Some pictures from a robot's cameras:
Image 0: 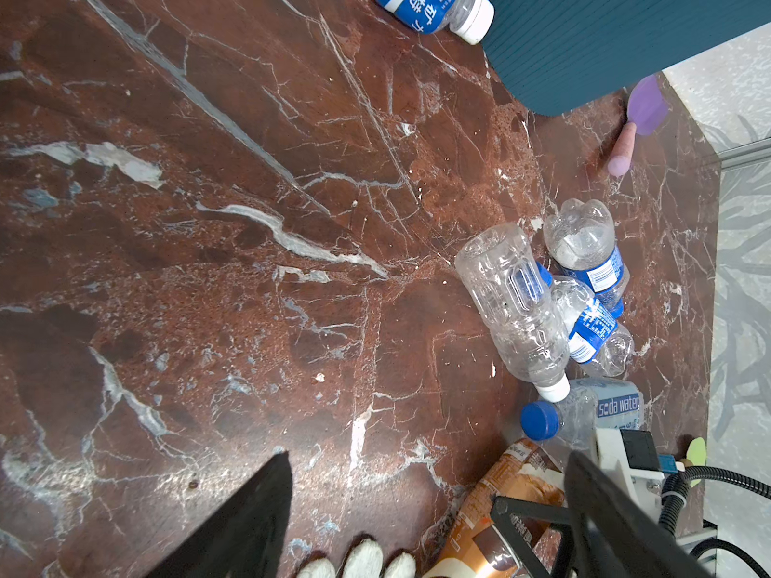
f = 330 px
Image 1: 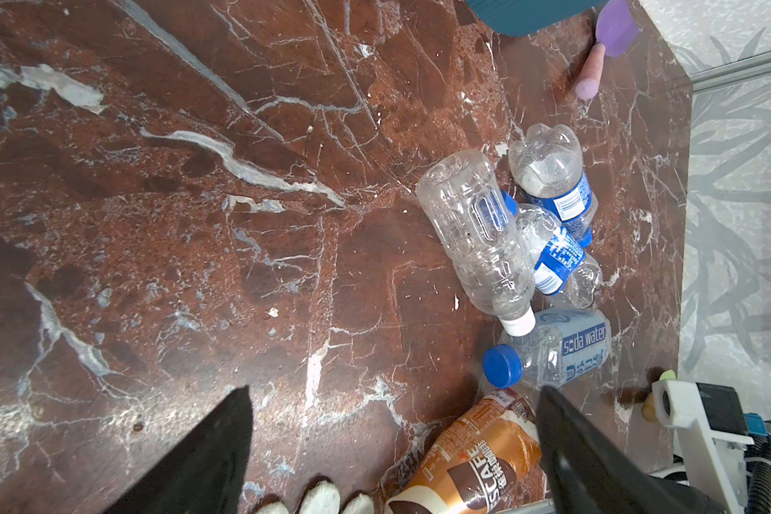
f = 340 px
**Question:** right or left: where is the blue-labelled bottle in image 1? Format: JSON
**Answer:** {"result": "right"}

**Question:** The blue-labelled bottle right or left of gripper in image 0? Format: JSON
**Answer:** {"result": "right"}

